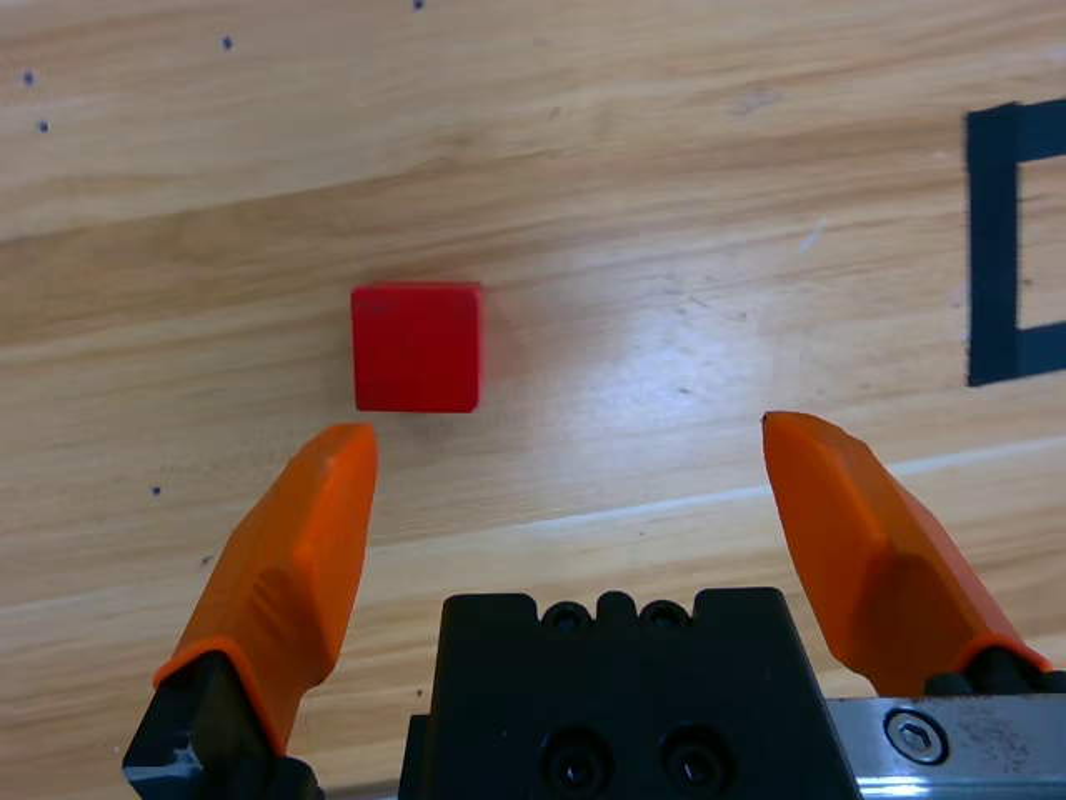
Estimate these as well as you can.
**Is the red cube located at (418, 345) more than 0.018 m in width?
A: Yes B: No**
A

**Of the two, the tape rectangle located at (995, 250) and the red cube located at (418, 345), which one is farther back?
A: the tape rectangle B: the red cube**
A

